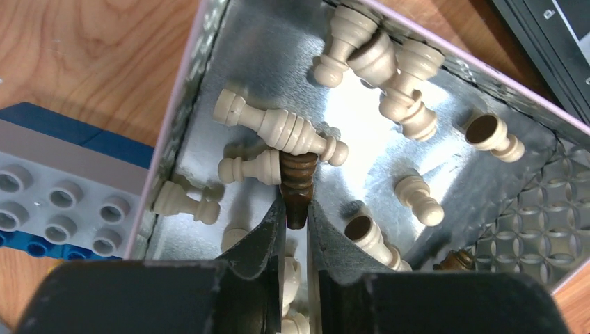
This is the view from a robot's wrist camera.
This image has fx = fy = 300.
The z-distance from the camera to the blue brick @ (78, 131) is 13 cm.
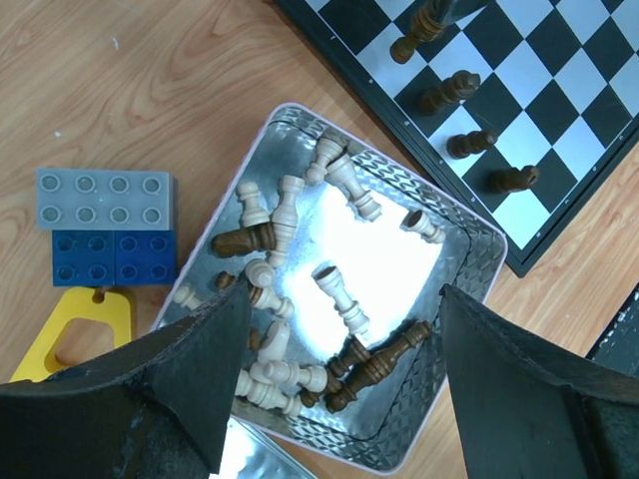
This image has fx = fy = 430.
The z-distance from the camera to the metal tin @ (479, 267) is 29 cm.
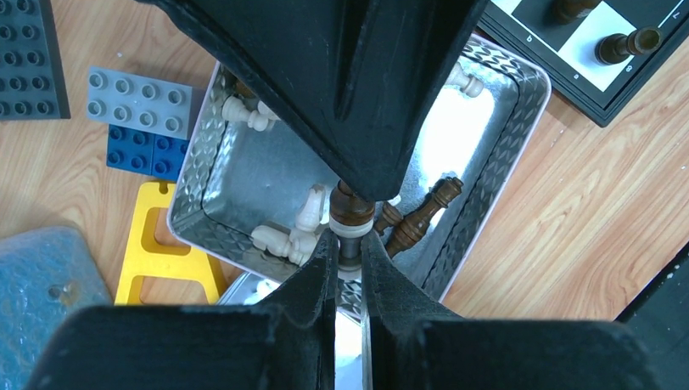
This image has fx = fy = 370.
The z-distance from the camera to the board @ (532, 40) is 21 cm.
